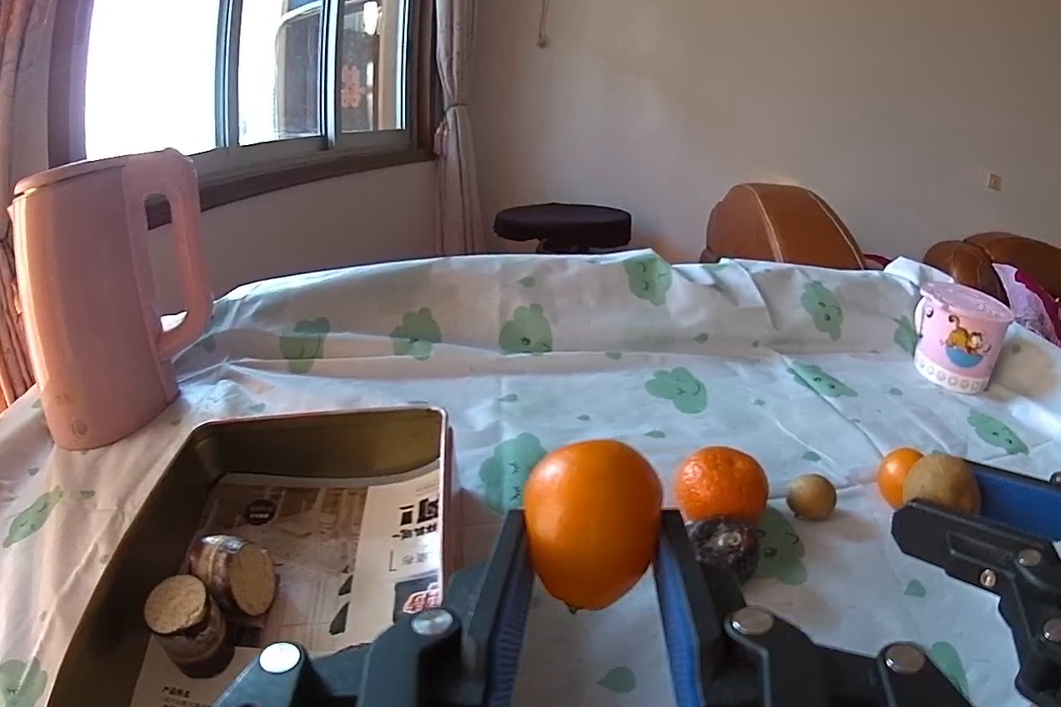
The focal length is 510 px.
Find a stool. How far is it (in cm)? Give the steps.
Pixel: (563, 227)
Edges: (493, 228), (631, 228)
Size in pixels = 631 - 493 = 138 px
Real size ~ 58.0 cm
Depth = focal length * real size / size in pixels = 510 * 58.0 / 138 = 214.3 cm
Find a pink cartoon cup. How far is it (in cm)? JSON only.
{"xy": [962, 325], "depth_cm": 37.1}
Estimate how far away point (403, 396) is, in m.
0.338
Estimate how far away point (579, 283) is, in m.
0.440
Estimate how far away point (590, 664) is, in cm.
17.5
